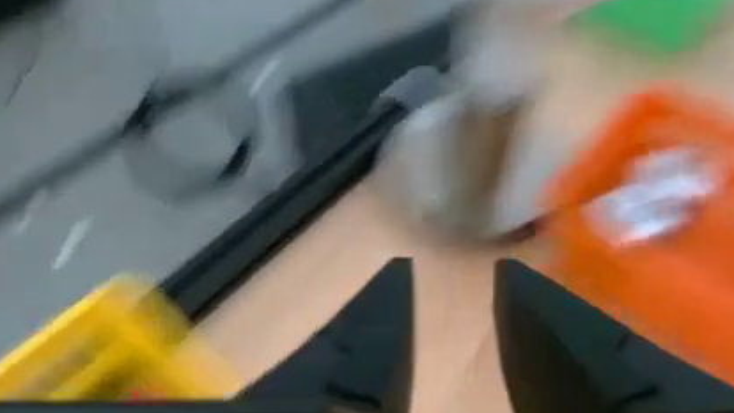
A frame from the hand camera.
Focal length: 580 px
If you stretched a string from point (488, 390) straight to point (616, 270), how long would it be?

7.8 centimeters.

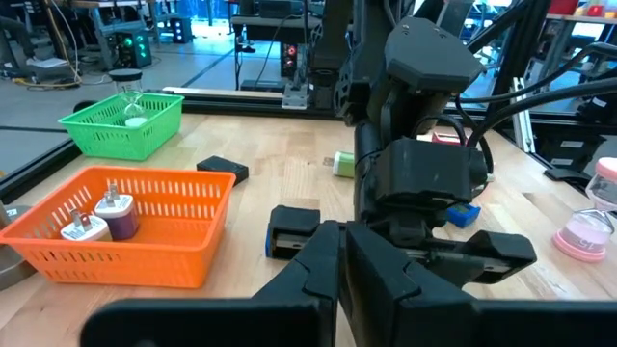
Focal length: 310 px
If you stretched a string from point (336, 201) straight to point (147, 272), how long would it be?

21.7 centimeters.

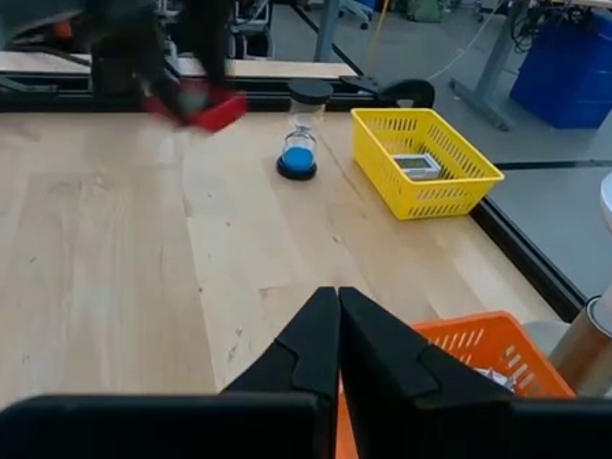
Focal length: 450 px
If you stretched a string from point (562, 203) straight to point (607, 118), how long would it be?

142.8 centimeters.

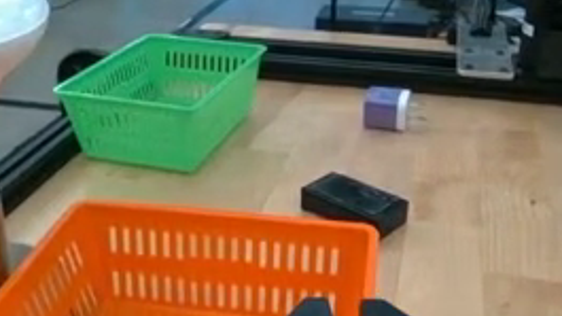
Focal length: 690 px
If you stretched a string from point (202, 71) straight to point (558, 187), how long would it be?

30.7 centimeters.

